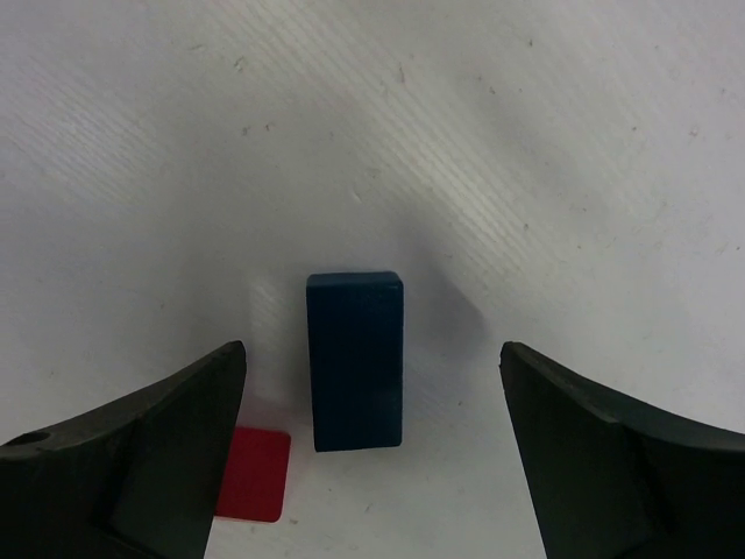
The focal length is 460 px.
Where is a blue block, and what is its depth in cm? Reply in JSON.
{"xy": [355, 309], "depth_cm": 13.4}
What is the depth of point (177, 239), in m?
0.137
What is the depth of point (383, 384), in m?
0.142
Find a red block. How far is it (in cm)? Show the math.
Location: (252, 494)
Endpoints: (247, 520), (260, 430)
Apparent size = √((260 - 247)² + (520 - 430)²) = 91 px
Physical size ≈ 2.9 cm
Depth = focal length × physical size / apparent size = 460 × 2.9 / 91 = 14.7 cm
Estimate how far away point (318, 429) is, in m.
0.144
